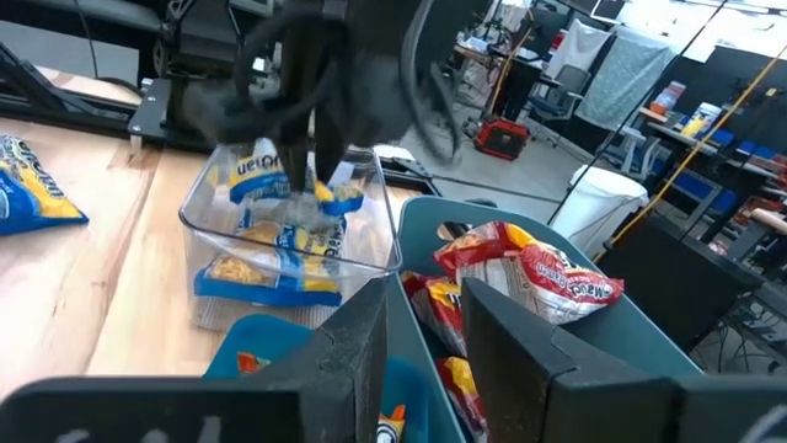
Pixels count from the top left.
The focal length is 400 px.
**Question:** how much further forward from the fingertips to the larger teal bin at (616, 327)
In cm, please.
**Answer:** 18.4

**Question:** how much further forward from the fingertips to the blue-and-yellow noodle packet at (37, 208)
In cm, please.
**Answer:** 20.5

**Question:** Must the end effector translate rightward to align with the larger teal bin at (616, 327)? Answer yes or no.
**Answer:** Yes.

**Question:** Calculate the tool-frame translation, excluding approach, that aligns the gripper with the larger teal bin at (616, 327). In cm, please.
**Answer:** 17.9 to the right, then 14.3 down

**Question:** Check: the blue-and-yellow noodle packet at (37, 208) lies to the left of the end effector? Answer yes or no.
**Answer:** Yes.

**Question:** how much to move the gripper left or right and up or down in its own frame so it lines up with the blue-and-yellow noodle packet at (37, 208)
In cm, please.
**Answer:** 29.7 to the left, then 4.4 down

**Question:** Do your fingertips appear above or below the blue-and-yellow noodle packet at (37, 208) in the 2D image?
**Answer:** Below.

